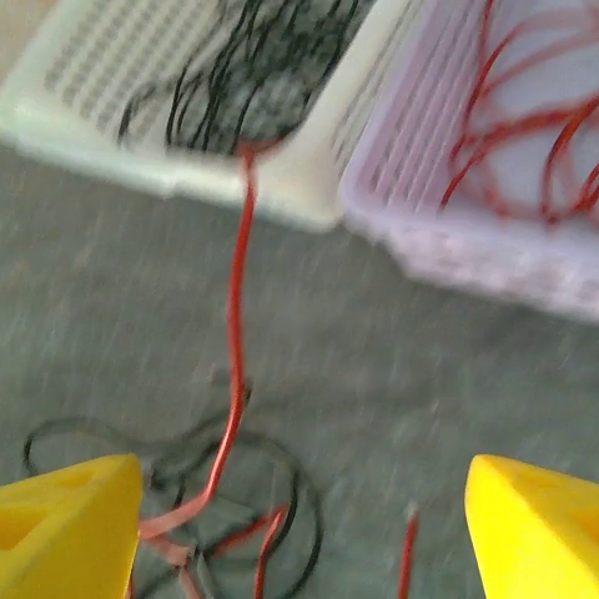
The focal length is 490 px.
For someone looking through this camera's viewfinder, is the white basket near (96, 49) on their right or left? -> left
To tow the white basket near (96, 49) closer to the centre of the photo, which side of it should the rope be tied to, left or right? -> right
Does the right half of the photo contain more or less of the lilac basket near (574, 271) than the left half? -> more
